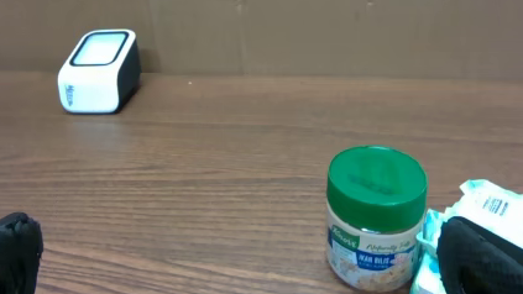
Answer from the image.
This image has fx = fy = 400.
How far ahead, along the approach direction, is the printed black barcode near <493, 205> from the gripper fingers, in millimeters?
138
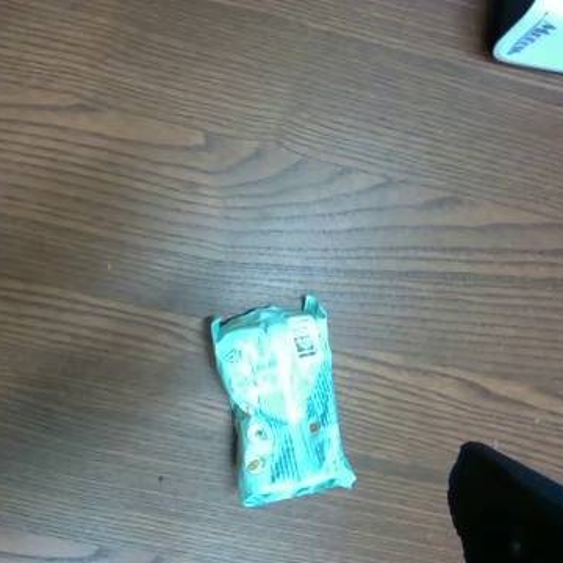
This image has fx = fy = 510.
How far ahead, along the approach direction, is the pale green packet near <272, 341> from the gripper fingers, in millimeters?
200
